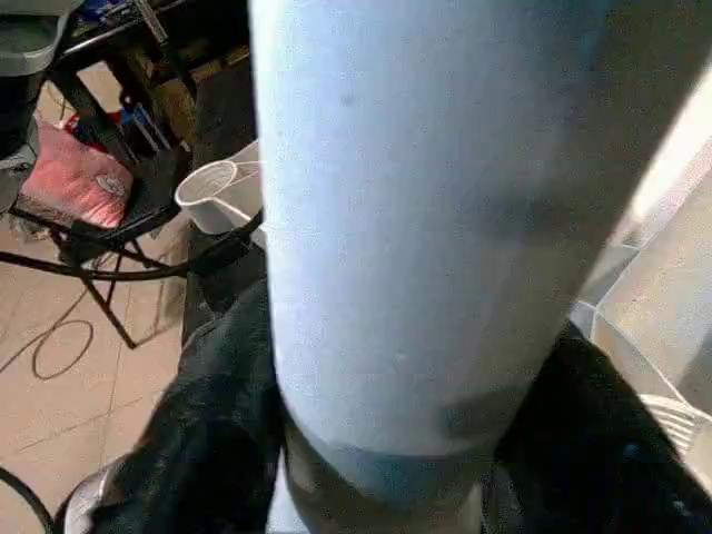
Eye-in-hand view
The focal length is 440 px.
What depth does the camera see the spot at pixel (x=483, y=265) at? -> 4.8 centimeters
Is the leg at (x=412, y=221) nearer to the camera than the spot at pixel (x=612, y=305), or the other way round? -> The leg at (x=412, y=221)
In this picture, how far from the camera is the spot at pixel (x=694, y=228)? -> 22.5 centimeters
